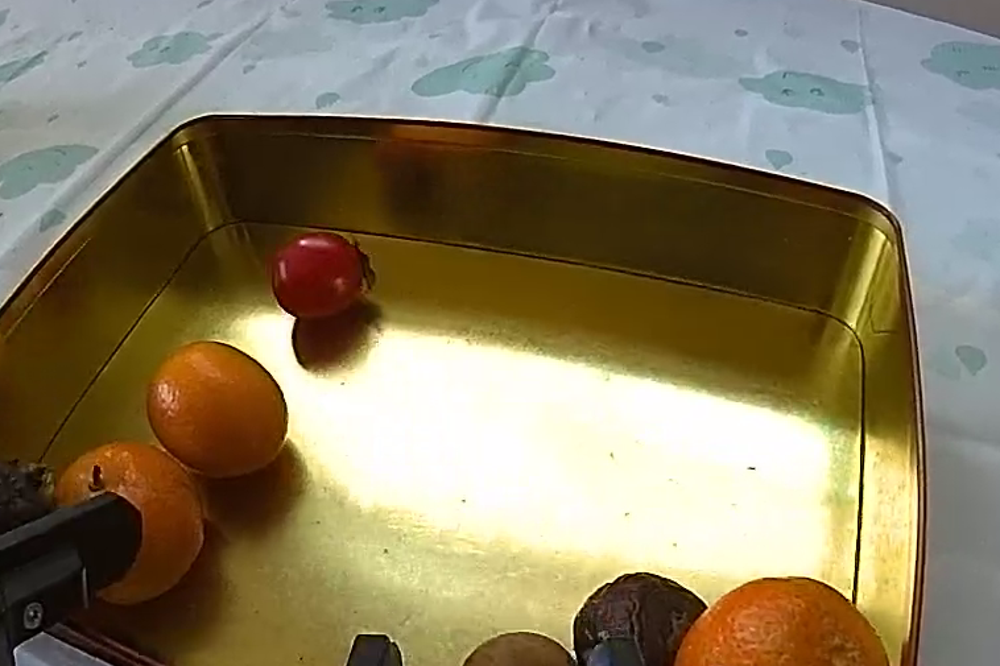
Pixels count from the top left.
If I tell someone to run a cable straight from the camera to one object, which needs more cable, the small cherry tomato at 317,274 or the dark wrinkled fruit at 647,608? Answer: the small cherry tomato
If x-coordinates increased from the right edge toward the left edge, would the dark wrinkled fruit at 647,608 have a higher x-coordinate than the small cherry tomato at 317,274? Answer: no
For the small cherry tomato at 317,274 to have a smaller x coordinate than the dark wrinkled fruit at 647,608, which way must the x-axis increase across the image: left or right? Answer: right
